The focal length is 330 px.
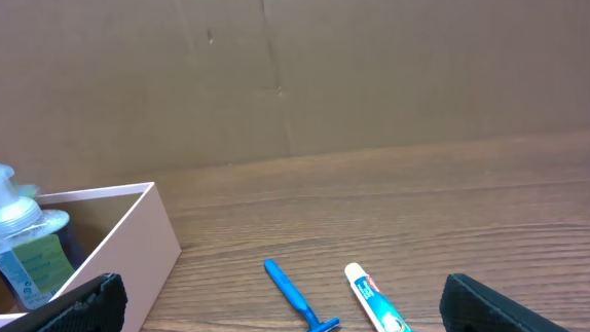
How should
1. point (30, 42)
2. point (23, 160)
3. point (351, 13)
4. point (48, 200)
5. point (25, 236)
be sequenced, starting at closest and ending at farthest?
point (25, 236) → point (48, 200) → point (351, 13) → point (30, 42) → point (23, 160)

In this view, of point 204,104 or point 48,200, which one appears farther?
point 204,104

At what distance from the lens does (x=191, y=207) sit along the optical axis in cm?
52.4

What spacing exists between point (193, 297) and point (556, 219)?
0.406 metres

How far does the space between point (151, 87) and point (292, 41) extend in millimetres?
273

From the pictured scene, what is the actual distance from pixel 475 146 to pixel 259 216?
1.239ft

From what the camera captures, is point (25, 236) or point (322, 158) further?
point (322, 158)

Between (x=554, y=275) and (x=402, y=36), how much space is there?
386mm

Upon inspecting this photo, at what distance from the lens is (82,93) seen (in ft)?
2.032

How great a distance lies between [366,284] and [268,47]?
16.27 inches

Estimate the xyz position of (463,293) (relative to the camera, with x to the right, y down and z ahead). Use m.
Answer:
(0.043, 0.033, 0.086)

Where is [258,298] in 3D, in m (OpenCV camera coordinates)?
(-0.037, 0.135, 0.335)

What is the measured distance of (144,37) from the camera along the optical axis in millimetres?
567

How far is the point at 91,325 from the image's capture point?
0.261ft

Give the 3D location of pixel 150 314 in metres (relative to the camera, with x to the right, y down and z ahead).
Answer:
(-0.150, 0.154, 0.334)

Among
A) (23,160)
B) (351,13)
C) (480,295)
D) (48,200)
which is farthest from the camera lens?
(23,160)

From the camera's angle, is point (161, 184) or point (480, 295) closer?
point (480, 295)

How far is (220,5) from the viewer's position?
0.536 m

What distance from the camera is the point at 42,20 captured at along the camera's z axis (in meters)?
0.565

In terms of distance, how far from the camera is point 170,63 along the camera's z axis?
583mm

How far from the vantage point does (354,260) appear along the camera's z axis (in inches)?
14.41

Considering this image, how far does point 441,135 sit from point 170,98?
1.631 ft

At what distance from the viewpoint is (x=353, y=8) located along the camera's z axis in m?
0.526
